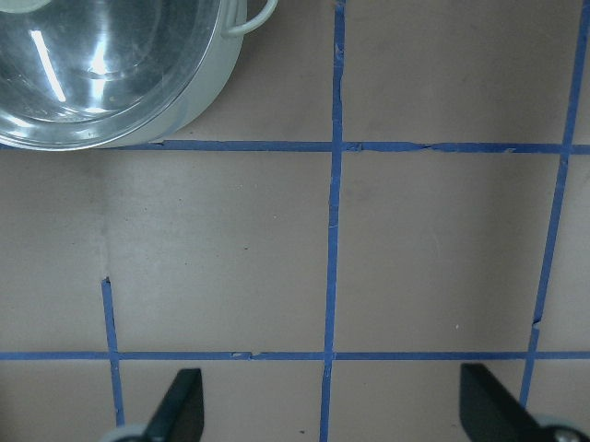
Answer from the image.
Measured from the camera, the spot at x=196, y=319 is 47.8 cm away.
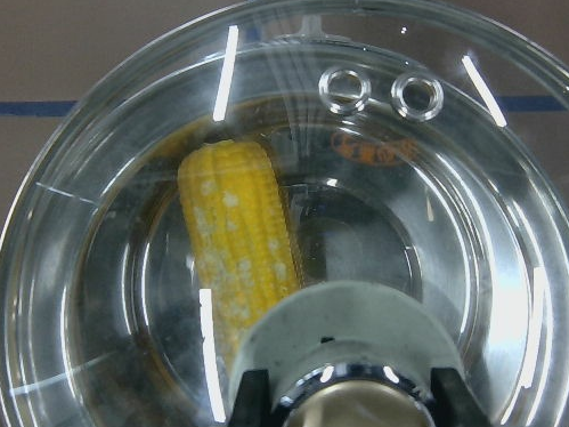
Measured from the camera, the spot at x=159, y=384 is 26.1 cm away.
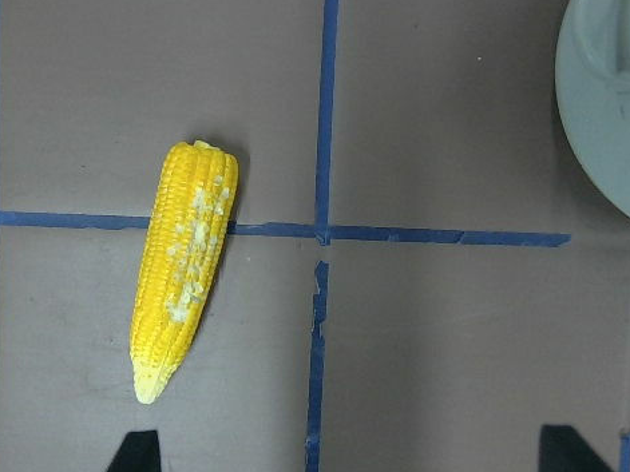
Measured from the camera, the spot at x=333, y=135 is 44.9 cm away.
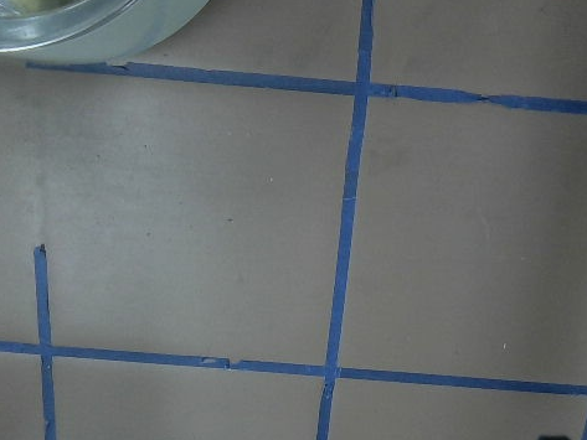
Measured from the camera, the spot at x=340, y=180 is 45.1 cm away.
